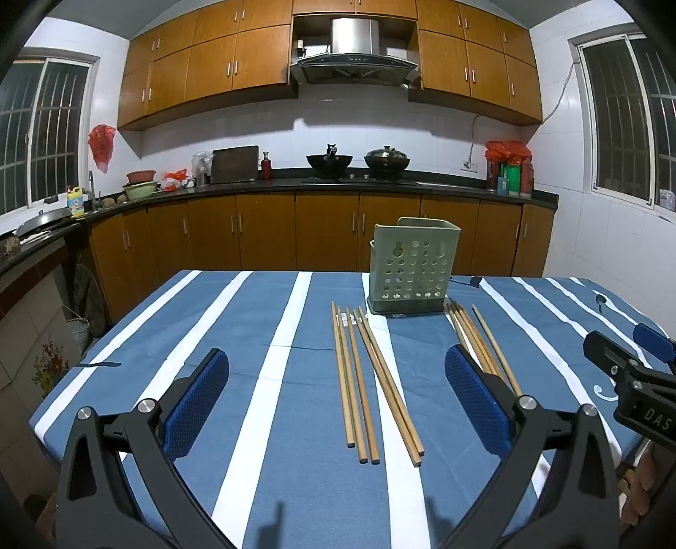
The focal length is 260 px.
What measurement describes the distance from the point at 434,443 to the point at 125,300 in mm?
1922

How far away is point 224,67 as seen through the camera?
1319 mm

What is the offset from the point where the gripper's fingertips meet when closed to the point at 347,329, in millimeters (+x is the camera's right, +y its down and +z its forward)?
(15, 46, 245)

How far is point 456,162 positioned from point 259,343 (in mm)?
2205

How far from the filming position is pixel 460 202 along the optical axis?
1503 mm

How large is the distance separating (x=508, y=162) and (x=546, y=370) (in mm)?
2118

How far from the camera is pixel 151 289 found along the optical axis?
5.338 ft

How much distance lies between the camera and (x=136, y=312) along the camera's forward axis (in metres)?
0.37

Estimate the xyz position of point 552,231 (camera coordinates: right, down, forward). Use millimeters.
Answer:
(1718, -339, 1535)

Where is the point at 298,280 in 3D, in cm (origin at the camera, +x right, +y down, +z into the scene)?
(-7.8, 1.2, 52.5)

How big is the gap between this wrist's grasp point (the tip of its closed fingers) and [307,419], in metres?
0.14

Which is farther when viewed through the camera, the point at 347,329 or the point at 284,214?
the point at 284,214

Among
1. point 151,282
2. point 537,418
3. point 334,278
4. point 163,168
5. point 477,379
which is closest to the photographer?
point 537,418

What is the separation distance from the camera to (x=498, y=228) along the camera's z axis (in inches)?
61.09

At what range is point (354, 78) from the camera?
1.57m

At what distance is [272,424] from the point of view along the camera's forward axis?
216 millimetres

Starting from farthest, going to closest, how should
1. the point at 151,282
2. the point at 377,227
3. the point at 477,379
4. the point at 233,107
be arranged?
the point at 233,107
the point at 151,282
the point at 377,227
the point at 477,379

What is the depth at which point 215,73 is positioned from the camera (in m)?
1.33

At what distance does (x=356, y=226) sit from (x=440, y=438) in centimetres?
144.9

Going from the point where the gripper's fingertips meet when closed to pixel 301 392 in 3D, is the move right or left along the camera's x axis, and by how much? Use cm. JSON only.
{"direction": "left", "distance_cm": 3.8}

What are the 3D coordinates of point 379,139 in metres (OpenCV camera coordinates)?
(0.341, -1.084, 1.880)

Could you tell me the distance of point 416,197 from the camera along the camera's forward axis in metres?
1.50

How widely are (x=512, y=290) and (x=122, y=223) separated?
6.639ft

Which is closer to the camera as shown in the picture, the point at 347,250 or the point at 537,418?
the point at 537,418

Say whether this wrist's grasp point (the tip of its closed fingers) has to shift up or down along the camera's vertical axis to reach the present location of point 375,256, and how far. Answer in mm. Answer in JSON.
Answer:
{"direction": "up", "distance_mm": 61}

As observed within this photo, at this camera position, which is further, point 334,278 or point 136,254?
point 136,254

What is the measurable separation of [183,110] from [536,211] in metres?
2.91
